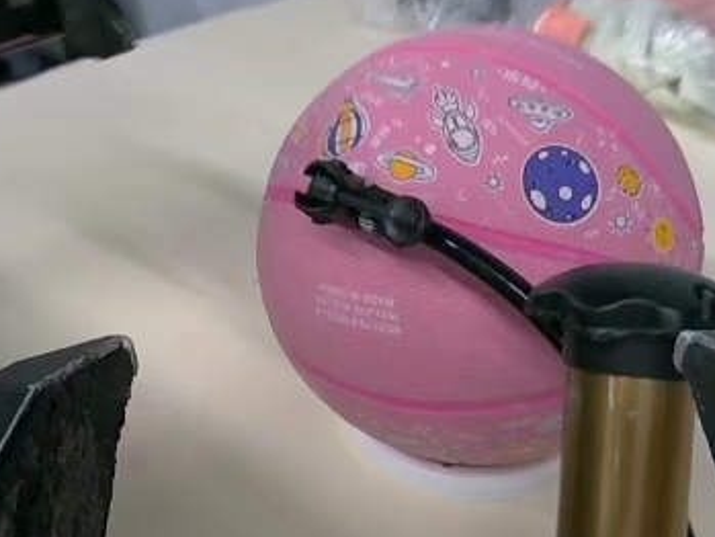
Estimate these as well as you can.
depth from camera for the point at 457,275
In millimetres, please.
256
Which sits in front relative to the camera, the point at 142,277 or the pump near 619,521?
pump near 619,521
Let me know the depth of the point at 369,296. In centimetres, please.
26.8
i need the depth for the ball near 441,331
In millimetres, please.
262
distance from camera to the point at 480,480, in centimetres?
33.8
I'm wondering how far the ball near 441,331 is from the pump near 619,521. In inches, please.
3.6
